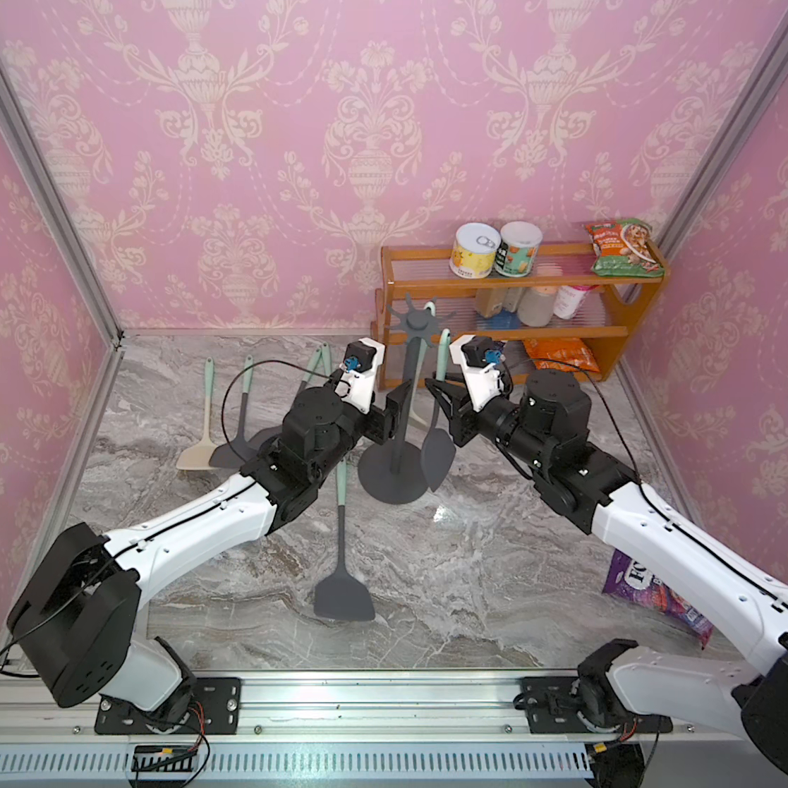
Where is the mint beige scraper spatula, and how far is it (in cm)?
(204, 452), 99.7 cm
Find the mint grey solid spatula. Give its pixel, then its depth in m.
(345, 596), 0.847 m
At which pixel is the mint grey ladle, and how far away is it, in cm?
(437, 453), 82.5 cm
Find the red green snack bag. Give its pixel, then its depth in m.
(623, 250), 0.902 m
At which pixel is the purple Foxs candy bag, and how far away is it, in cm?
(622, 581), 84.3 cm
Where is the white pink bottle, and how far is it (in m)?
(570, 296), 0.985 m
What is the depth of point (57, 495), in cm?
102.4
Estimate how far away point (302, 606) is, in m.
0.841
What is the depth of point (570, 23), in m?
0.770
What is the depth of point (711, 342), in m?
0.961
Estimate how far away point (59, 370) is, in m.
1.049
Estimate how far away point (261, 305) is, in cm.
119.9
